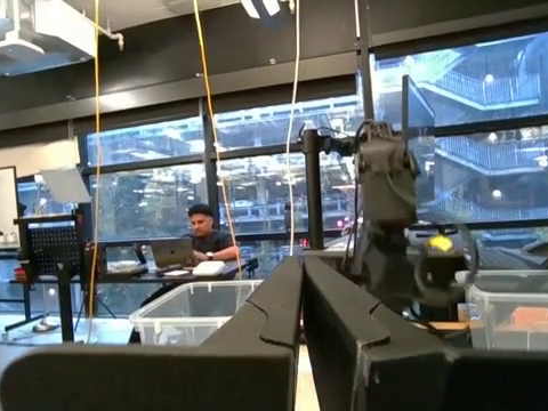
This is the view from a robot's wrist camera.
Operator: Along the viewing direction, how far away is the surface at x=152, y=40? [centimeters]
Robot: That's 339.9 cm.
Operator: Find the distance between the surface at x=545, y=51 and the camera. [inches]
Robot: Somewhere near 118.4 in.
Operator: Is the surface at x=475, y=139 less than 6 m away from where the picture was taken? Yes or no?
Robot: yes
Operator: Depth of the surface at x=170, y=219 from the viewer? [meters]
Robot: Looks like 3.471 m.
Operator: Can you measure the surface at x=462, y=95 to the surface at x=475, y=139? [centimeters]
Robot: Estimated: 38.2 cm.
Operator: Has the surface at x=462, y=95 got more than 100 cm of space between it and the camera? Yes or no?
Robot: yes
